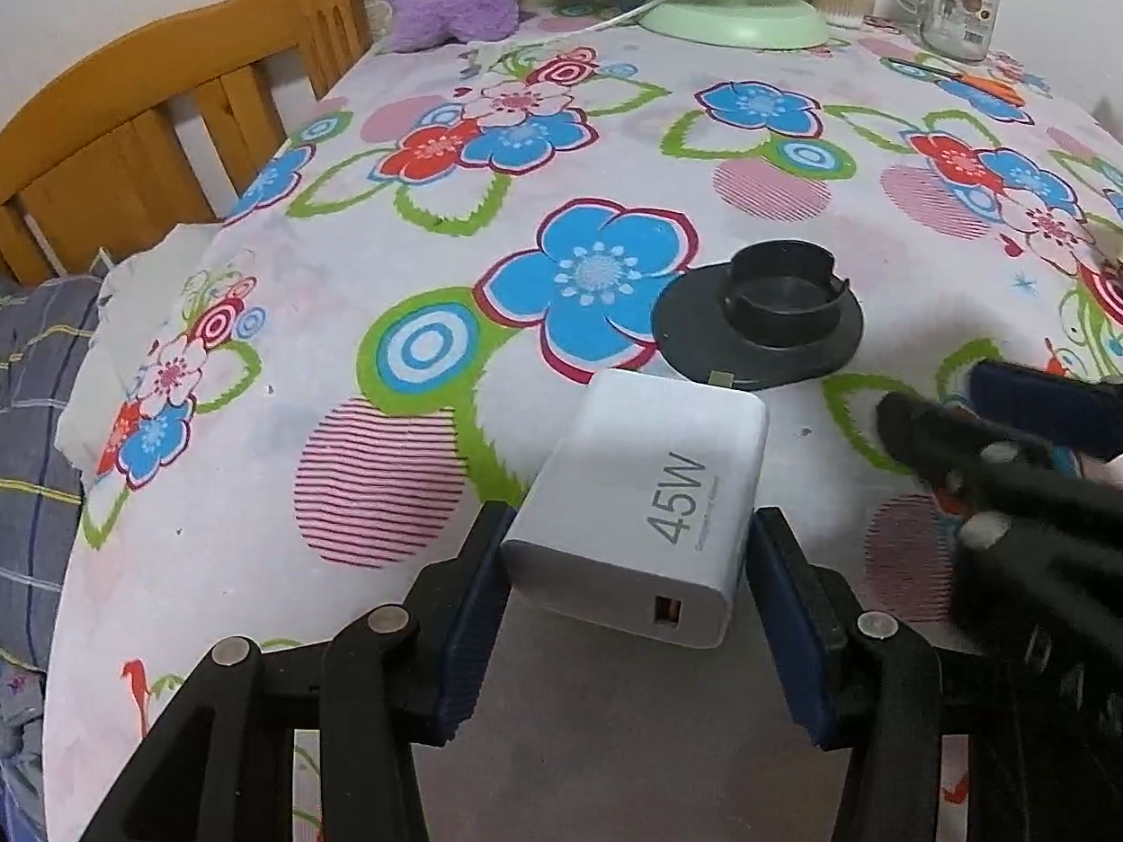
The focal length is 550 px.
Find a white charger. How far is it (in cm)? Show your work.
Location: (628, 532)
Edge pixels: (537, 478), (747, 526)
Span in pixels = sqrt((747 - 537)**2 + (526 - 478)**2) = 215 px
True span ~ 4.3 cm
Depth = focal length * true span / span in pixels = 550 * 4.3 / 215 = 11.0 cm
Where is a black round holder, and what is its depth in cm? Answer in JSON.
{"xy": [768, 317], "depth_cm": 16.7}
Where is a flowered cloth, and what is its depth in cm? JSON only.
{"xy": [404, 309], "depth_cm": 19.4}
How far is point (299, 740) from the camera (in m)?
0.100
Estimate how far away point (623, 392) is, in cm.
12.7
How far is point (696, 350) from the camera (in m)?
0.175
